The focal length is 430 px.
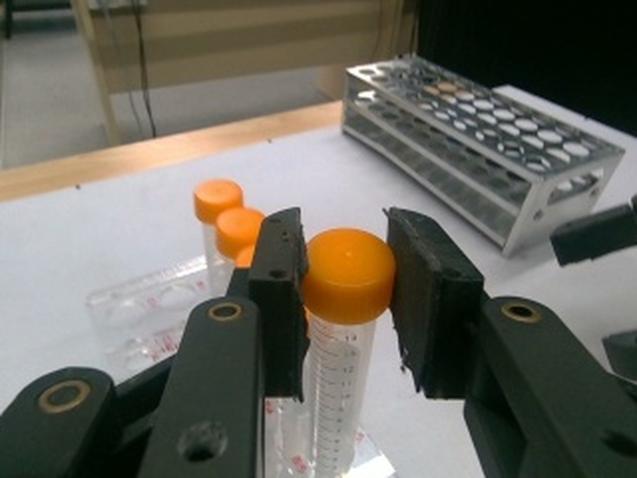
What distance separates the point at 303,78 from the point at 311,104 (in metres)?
0.401

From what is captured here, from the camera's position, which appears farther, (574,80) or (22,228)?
(574,80)

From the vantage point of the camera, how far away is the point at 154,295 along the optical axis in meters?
0.200

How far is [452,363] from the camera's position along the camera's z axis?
8.0 cm

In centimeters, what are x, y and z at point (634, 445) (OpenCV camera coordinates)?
(3.4, 2.2, 4.8)

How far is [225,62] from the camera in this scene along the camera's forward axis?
155.0 centimetres

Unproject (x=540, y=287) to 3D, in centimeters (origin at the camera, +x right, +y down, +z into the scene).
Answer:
(16.3, 3.6, 32.3)

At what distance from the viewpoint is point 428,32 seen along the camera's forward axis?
1.445m

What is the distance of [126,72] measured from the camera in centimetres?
141.1

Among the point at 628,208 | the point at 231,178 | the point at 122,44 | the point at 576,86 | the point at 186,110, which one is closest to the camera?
the point at 628,208

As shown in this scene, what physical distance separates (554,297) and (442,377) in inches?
10.92

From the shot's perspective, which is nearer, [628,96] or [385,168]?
[385,168]

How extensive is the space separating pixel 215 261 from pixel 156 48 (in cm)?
146.8

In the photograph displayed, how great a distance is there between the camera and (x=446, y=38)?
1429mm

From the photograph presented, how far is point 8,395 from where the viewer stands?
0.231 m

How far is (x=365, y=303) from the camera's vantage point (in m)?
0.090

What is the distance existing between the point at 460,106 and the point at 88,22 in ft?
4.403
